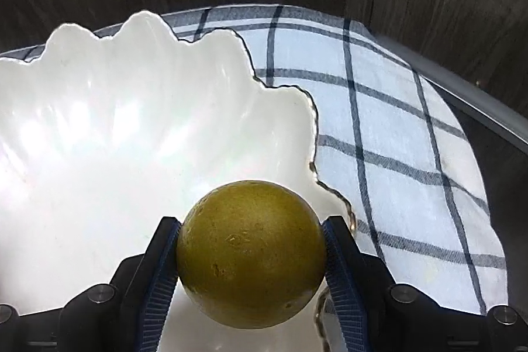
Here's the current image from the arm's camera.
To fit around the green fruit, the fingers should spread 4.1 centimetres.
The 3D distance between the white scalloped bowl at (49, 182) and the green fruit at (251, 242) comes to 19.9 centimetres.
